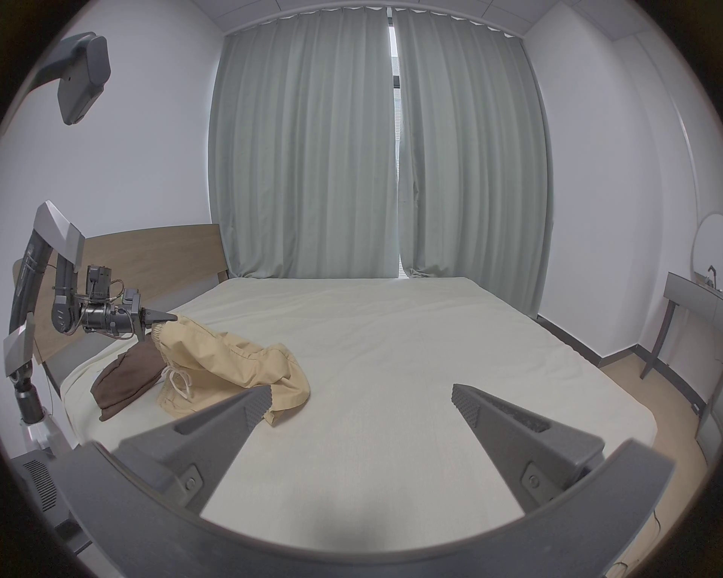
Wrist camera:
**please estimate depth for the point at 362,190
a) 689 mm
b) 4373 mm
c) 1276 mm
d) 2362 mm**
c) 1276 mm

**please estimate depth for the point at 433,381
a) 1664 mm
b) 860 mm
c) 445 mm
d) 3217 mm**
c) 445 mm

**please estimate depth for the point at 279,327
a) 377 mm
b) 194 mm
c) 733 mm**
c) 733 mm

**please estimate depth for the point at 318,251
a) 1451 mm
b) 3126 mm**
a) 1451 mm

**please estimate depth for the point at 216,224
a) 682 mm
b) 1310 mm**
b) 1310 mm

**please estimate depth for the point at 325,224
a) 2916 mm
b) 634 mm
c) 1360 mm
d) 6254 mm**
c) 1360 mm

